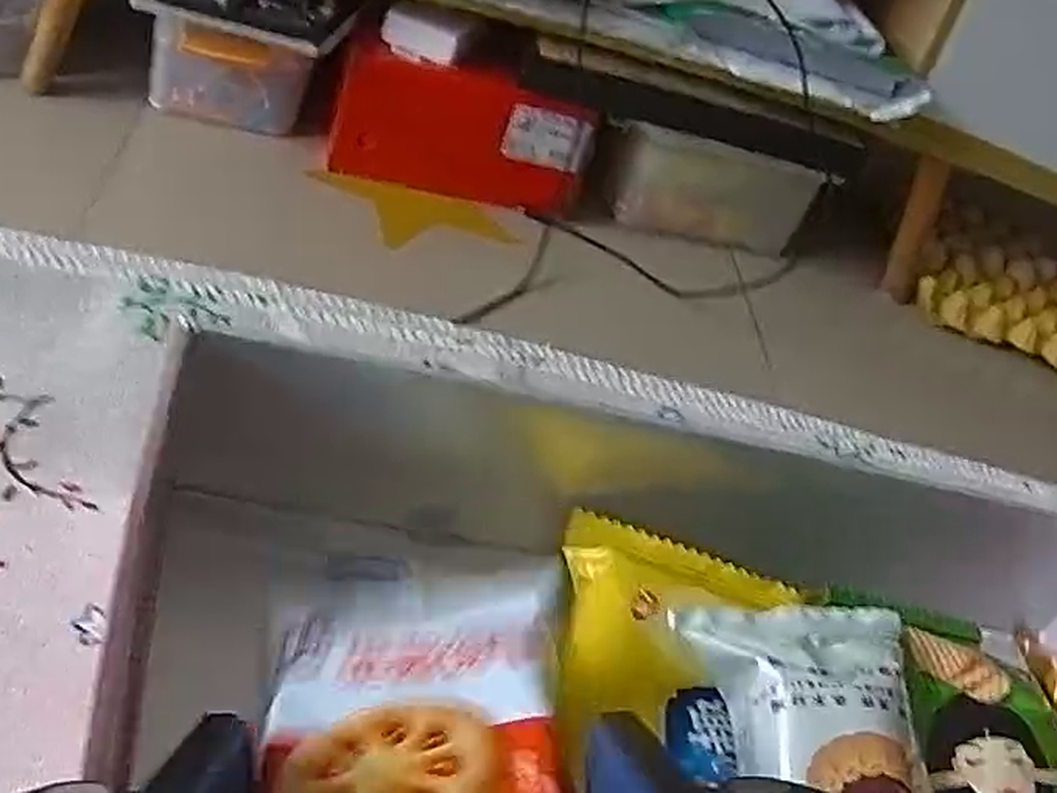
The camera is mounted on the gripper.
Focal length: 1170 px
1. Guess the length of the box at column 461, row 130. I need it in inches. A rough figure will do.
7
